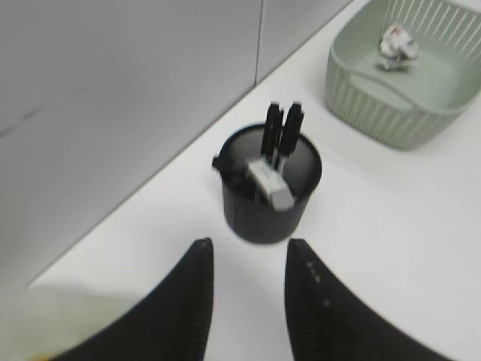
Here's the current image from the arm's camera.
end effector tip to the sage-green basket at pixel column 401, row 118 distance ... 30 cm
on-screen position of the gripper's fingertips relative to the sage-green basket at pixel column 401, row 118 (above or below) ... below
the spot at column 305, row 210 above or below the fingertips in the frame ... above
